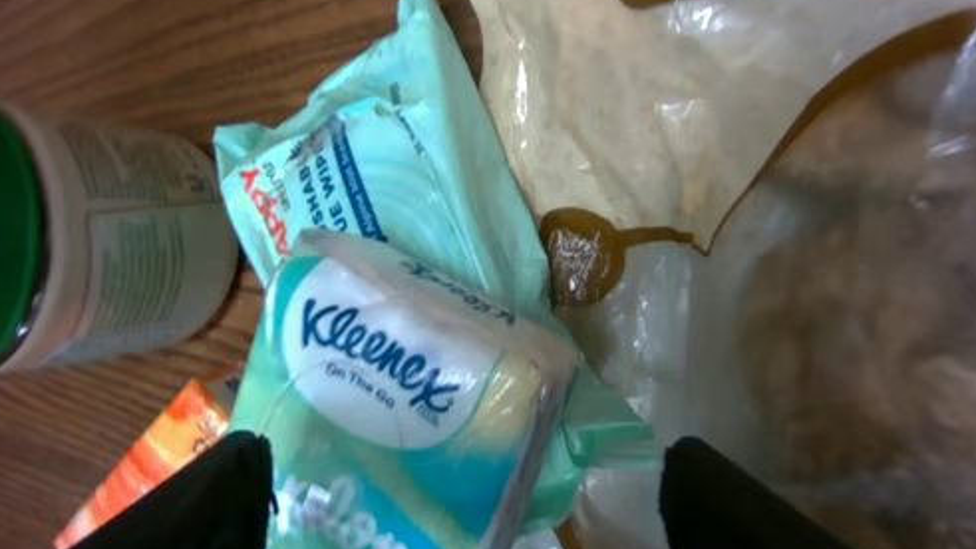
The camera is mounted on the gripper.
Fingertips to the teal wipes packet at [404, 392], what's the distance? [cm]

Around 1.5 centimeters, I'd say.

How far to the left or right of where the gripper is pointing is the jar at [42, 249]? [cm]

9.2 centimeters left, more or less.

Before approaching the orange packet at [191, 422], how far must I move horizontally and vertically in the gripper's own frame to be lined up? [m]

Move the gripper 0.072 meters left and 0.042 meters down.

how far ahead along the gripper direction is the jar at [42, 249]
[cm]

5.1 centimeters forward.

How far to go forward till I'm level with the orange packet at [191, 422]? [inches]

Still 2.2 inches.

